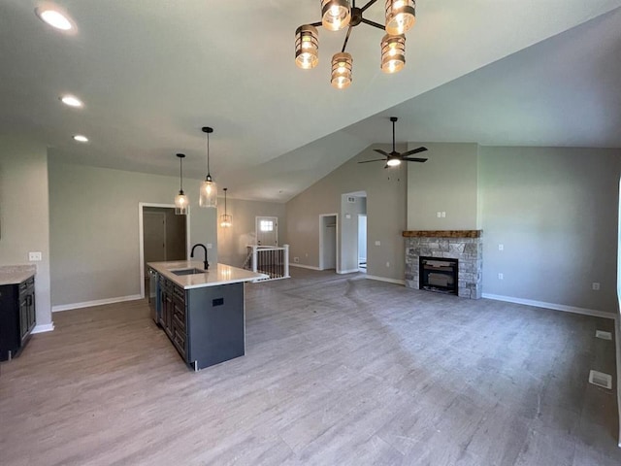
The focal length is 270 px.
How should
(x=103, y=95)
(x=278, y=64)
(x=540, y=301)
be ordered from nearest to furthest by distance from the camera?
(x=278, y=64), (x=103, y=95), (x=540, y=301)

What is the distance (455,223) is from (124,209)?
6.94 metres

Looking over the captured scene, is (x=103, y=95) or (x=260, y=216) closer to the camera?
(x=103, y=95)

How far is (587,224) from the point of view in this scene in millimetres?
4566

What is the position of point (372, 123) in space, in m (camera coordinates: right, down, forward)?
(1.30, -2.30, 5.66)

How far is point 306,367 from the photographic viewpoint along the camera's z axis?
2846 millimetres

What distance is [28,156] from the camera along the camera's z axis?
365 cm

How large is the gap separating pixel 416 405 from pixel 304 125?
3.13 meters

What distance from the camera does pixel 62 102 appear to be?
8.56 feet

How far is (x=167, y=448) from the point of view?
1.78 meters

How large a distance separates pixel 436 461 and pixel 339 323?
2454 mm

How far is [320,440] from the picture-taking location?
186cm

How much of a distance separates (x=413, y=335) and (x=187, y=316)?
9.48ft

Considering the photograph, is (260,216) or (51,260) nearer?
(51,260)

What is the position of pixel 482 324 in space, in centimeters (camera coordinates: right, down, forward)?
(263, 140, 411)

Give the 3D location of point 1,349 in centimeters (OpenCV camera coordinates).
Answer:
(-336, 126, 292)

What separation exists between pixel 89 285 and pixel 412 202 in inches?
277

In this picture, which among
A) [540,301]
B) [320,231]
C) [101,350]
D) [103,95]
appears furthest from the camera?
[320,231]

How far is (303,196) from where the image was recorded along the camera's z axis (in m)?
10.3

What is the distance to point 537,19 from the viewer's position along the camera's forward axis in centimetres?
161

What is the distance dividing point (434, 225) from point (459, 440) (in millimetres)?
5015

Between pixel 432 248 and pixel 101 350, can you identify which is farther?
pixel 432 248

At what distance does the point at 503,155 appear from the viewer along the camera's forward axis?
542 centimetres
